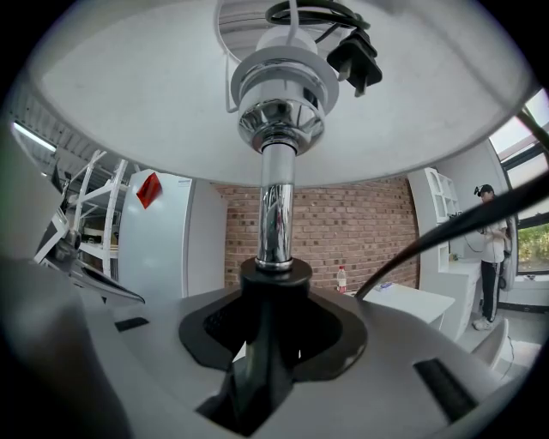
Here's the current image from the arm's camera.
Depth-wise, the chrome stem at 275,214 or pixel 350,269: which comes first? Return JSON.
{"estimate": "chrome stem at 275,214"}
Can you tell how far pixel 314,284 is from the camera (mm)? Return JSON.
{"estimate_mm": 994}
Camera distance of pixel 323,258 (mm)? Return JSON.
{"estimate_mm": 1033}
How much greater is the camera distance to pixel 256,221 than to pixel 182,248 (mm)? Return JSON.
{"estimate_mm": 630}
